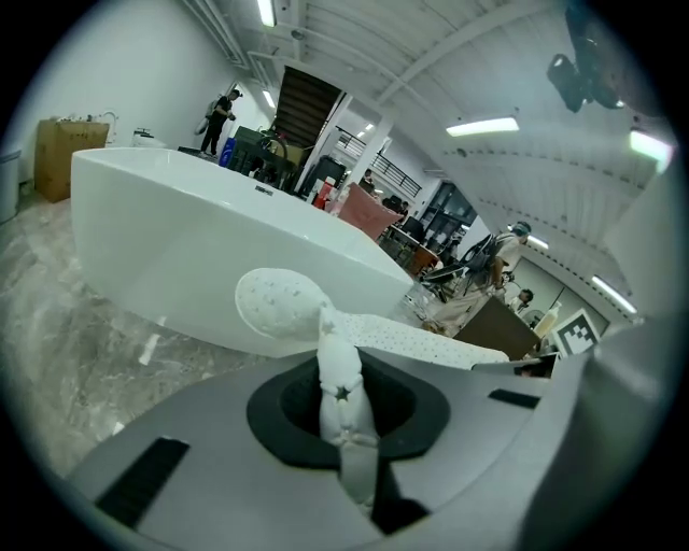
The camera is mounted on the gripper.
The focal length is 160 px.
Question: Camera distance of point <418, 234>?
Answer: 4142 mm.

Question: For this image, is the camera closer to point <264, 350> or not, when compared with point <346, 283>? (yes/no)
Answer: No.

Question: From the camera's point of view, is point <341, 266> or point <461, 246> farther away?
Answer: Point <461, 246>.

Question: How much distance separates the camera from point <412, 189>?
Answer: 5805 mm.

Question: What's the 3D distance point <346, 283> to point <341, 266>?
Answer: 66 mm.

